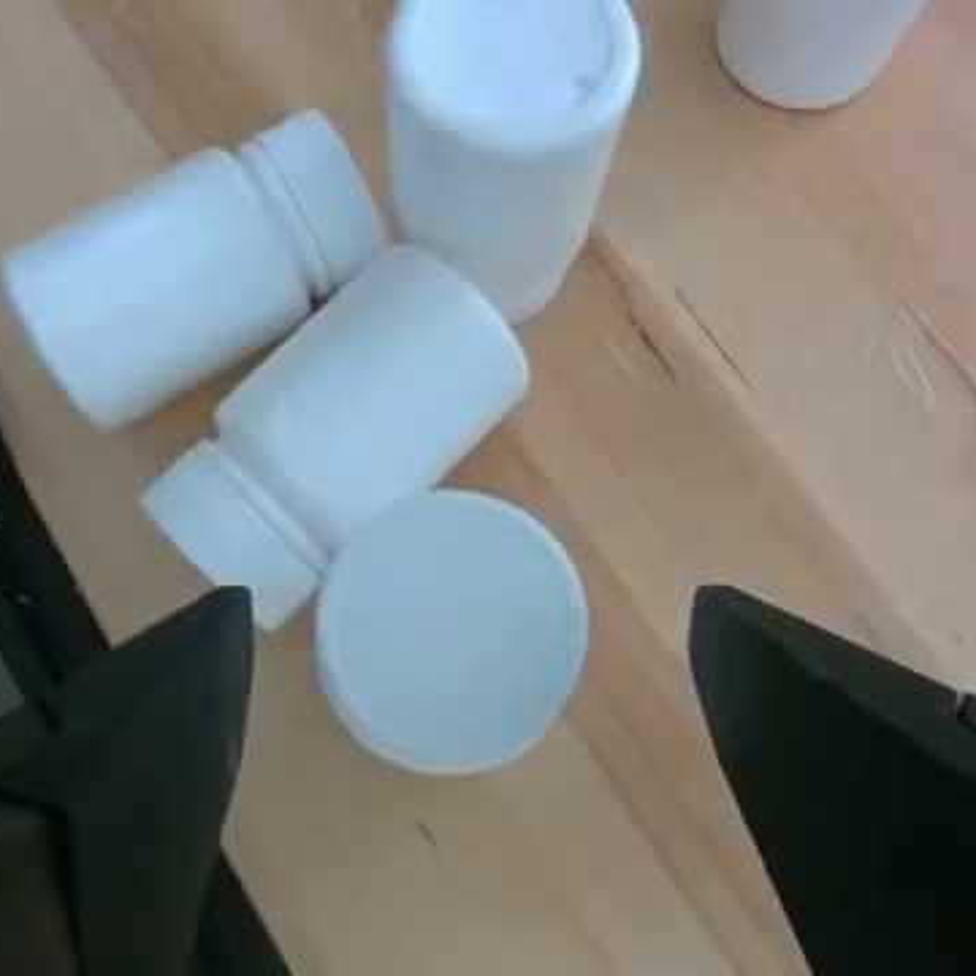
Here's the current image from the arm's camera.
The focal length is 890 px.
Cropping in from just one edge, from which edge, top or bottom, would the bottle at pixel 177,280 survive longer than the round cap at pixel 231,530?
Bottom
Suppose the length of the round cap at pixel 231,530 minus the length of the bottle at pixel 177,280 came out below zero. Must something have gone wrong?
No
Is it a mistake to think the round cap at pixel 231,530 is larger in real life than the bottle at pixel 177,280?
Yes
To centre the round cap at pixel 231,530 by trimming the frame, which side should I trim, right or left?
Right
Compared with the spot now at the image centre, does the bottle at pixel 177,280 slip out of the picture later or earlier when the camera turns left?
Later
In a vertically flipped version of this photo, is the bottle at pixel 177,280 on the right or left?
Left
